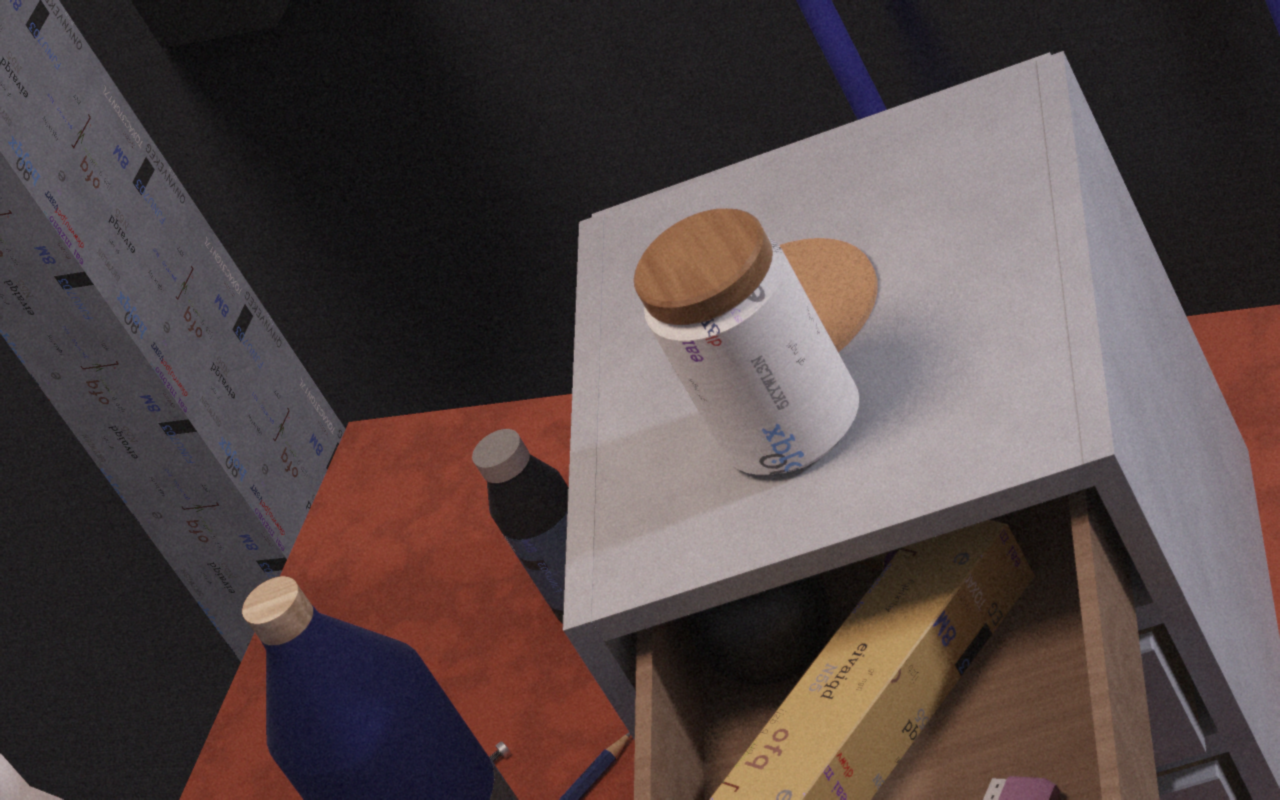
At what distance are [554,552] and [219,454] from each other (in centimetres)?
108.0

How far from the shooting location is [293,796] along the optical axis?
2178 millimetres

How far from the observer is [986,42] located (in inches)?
141.01

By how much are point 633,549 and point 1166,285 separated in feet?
1.228

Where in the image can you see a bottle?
(528, 510)

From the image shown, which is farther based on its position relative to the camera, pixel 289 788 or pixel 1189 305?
pixel 1189 305

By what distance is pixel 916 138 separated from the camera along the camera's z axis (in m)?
1.872

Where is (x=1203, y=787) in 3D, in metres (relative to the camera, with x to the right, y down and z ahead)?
(0.266, 0.183, 1.761)

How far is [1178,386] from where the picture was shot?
1878 millimetres

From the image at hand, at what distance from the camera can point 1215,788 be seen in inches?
69.33

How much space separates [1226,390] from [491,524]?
47.0 cm

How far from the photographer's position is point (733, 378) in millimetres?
1682

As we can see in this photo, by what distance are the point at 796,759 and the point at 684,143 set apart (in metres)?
2.055

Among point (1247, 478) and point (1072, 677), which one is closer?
point (1072, 677)

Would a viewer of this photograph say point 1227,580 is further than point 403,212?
No

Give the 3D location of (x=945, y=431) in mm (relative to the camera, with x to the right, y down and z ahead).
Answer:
(139, 14, 1700)

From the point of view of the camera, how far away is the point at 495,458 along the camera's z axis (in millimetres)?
2110

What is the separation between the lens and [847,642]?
170.6 cm
